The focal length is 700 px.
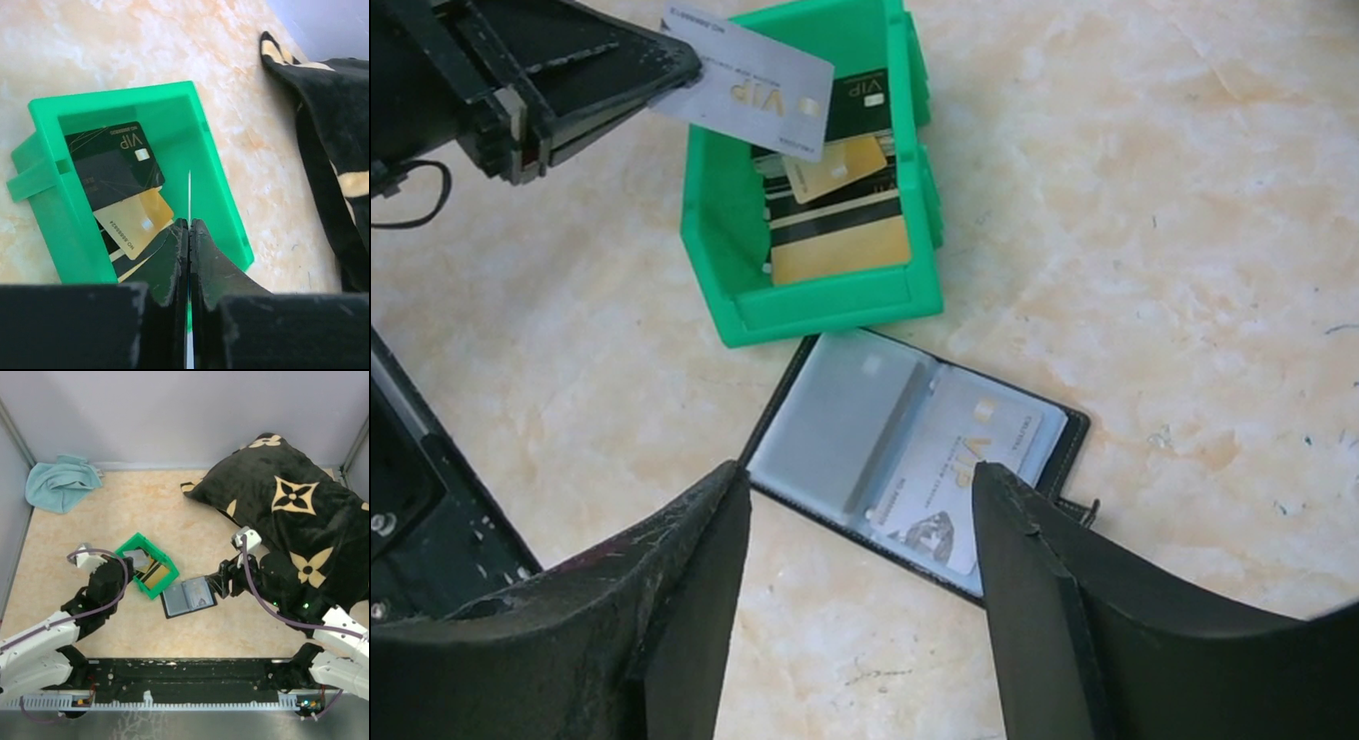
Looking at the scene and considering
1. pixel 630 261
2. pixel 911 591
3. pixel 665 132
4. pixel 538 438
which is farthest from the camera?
pixel 665 132

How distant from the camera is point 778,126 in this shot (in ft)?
1.107

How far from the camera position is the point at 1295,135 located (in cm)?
35.8

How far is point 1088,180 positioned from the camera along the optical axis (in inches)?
15.05

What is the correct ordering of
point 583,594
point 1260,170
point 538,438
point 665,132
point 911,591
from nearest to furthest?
1. point 583,594
2. point 911,591
3. point 1260,170
4. point 538,438
5. point 665,132

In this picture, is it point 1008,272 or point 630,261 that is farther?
point 630,261

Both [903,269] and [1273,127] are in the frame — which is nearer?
[903,269]

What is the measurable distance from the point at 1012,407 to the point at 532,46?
0.258 m

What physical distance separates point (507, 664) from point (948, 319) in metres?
0.336

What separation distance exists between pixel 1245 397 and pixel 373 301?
0.570 meters

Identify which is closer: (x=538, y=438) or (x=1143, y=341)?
(x=1143, y=341)

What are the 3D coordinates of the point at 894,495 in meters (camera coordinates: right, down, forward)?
(0.014, 0.061, 0.337)

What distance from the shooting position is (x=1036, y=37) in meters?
0.429

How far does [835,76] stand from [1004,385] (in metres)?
0.220

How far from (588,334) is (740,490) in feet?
1.126

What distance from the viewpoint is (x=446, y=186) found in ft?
1.670

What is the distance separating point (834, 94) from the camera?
0.418 meters

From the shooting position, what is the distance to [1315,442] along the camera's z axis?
30.3 cm

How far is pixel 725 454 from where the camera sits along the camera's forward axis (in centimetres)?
38.3

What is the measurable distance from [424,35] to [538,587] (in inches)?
9.60

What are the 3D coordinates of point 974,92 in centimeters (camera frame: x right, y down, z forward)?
(6.7, -17.1, 42.6)

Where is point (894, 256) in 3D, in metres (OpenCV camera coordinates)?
(0.016, -0.062, 0.379)

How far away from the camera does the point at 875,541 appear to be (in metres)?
0.333
